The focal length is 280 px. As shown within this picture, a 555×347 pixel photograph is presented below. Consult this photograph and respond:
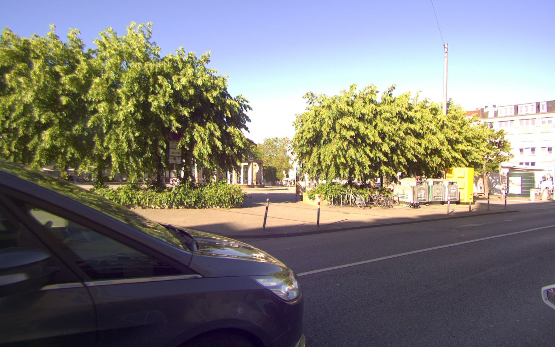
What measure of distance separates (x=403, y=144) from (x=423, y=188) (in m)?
2.84

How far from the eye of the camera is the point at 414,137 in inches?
704

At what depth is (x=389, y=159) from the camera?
59.6ft

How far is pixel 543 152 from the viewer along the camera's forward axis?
6313cm

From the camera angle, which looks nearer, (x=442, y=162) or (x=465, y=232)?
(x=465, y=232)

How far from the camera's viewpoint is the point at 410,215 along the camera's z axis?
483 inches

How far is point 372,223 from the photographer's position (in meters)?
10.5

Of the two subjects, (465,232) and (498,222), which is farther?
(498,222)

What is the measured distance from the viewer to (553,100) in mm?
66314

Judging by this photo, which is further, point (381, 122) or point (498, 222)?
point (381, 122)

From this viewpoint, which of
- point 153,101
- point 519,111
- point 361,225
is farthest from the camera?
point 519,111

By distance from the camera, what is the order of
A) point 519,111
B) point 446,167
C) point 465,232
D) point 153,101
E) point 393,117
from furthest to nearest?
point 519,111 > point 446,167 > point 393,117 > point 153,101 > point 465,232

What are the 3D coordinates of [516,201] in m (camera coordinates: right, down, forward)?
(17.68, 1.89, 21.20)

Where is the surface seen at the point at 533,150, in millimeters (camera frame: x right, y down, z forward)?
(57058, -5480, 64076)

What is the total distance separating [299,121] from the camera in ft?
60.1

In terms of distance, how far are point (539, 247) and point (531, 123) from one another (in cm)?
7858

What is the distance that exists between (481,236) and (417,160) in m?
12.9

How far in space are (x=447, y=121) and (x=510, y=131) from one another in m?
63.9

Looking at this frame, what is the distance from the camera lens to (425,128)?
60.4 feet

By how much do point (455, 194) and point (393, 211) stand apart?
25.8 ft

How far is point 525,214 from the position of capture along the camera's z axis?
43.7 ft

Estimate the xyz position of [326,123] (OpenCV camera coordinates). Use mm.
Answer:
(2633, -2807, 16011)

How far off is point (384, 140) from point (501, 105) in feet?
232
